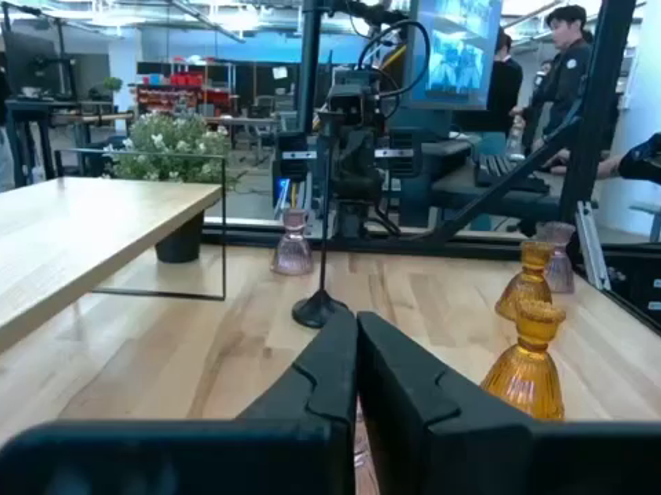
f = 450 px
What's the camera depth reading for point (229, 270)? Give it in centimetres. No need to be exact. Leave out the unit.
52
Looking at this photo, what's the depth of point (86, 356)? Give it in centimetres. No need to be exact. Leave out the unit.
36
Relative to the camera, is point (311, 319) farther off than point (88, 356)? Answer yes or no.
Yes
